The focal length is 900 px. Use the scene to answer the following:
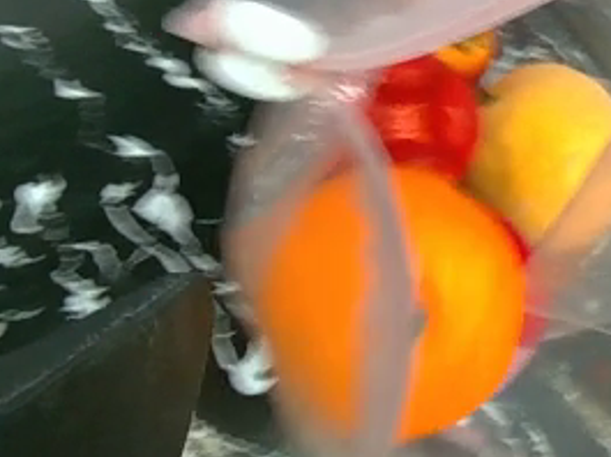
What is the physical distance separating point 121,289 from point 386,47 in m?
0.259

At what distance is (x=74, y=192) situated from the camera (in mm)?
386

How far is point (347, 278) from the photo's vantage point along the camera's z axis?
0.804ft

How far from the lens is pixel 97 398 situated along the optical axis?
0.114 metres

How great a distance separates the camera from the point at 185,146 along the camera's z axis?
399 millimetres

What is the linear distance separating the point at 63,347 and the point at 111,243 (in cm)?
27.2

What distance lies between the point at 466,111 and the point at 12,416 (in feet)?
0.752

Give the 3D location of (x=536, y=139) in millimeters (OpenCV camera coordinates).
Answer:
(93, -36, 355)

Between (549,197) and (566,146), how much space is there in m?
0.022

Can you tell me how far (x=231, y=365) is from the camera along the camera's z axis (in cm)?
38.0

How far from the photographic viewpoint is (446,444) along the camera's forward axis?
15.22 inches

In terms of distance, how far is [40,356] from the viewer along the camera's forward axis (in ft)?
0.368

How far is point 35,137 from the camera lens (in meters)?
0.388

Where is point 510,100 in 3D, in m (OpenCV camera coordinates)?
(0.085, -0.053, 0.366)

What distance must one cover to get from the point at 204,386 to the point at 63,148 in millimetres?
112

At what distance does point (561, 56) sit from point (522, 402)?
0.178 meters

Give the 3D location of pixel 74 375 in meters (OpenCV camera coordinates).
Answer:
(-0.025, 0.016, 0.107)

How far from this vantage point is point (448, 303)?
243mm
